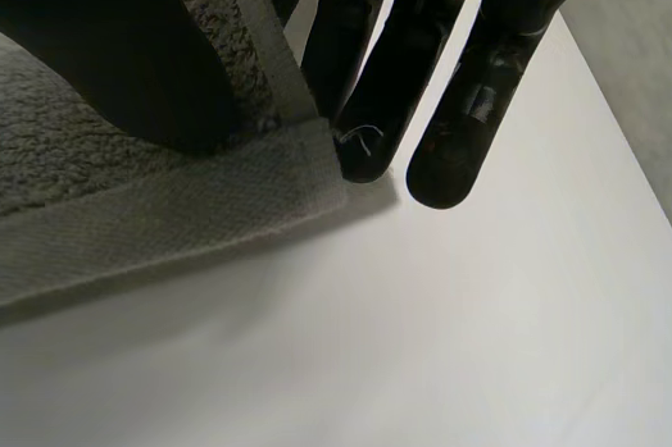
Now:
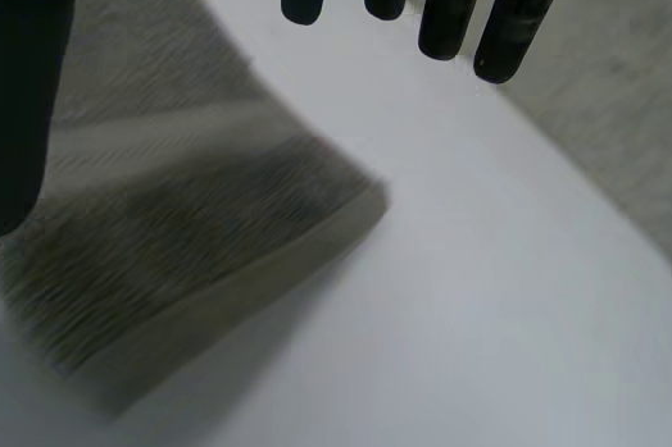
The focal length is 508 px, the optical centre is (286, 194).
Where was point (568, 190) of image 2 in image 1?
[650, 237]
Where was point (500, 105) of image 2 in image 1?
[612, 130]
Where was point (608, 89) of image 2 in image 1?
out of view
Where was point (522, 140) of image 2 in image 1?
[621, 173]
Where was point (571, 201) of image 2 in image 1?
[647, 250]
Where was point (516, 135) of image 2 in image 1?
[616, 166]
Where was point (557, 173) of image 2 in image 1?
[645, 217]
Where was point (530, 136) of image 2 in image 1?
[632, 171]
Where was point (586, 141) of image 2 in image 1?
out of view
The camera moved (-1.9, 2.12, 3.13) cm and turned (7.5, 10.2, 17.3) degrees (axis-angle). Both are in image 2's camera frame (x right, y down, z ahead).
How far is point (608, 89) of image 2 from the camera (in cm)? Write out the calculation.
Same point in image 1: out of view, so can't triangulate
Depth by eye ≈ 57.2 cm
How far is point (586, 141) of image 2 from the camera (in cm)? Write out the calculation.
Same point in image 1: out of view, so can't triangulate
Depth by eye ≈ 60.3 cm
